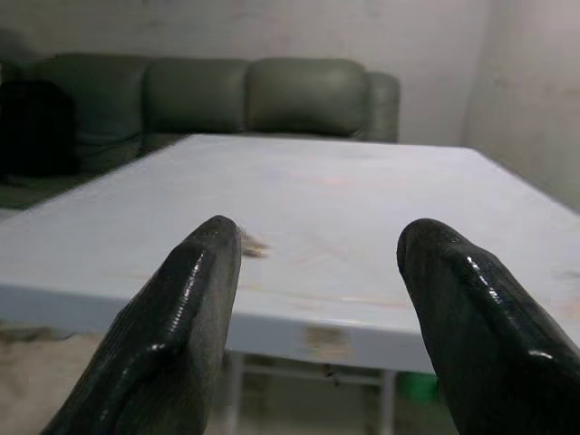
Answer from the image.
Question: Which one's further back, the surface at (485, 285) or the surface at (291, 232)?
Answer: The surface at (291, 232) sits farther back.

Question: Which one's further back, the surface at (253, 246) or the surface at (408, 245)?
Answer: The surface at (253, 246) sits farther back.

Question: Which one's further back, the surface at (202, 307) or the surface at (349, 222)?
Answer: The surface at (349, 222) sits farther back.

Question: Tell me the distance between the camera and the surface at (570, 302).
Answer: 12.1 in, roughly.

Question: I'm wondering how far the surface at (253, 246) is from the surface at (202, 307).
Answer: Just about 12.6 in.

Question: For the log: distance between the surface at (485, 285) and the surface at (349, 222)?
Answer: Straight line: 15.7 in.

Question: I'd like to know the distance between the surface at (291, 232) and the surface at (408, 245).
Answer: Best guess: 12.9 in.

